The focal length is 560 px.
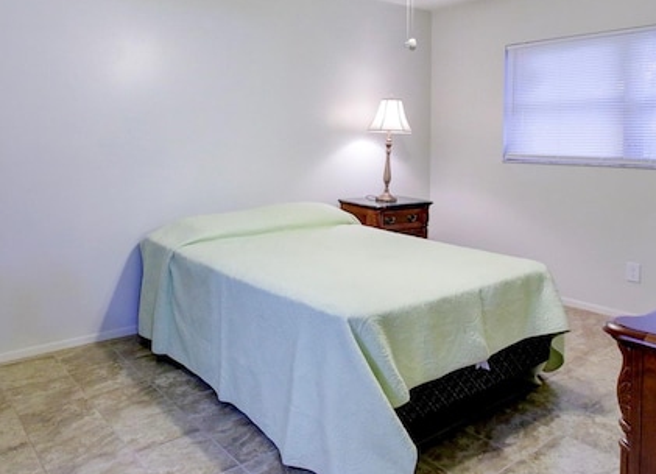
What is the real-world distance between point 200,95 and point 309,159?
93 cm

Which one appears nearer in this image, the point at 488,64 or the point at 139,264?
the point at 139,264

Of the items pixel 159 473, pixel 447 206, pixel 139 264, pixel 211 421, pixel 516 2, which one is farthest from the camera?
pixel 447 206

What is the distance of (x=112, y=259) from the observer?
3.24m

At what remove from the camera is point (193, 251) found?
281 centimetres

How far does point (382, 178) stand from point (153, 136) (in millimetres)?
1905

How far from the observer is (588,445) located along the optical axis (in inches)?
85.3

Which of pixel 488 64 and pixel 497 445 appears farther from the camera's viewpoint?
pixel 488 64

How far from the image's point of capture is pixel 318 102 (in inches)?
157

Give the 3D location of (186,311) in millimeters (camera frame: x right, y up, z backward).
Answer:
(-694, -358, -2766)

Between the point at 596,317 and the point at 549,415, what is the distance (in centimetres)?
152

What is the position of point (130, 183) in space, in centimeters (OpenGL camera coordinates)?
(-115, 32, -324)

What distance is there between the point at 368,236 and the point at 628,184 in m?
1.76

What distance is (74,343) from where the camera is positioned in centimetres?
318

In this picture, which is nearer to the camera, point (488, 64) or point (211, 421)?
point (211, 421)

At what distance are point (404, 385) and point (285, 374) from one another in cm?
45

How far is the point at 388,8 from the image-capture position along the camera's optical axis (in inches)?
169

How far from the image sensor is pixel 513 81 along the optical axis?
4112 mm

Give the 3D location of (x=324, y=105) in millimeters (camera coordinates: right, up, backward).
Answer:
(-22, 969, -4015)

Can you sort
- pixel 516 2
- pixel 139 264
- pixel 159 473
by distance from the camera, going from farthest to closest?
1. pixel 516 2
2. pixel 139 264
3. pixel 159 473

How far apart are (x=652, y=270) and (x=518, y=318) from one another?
1651 mm

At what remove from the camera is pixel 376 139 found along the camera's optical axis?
4.38 meters

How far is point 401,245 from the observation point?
2957 millimetres
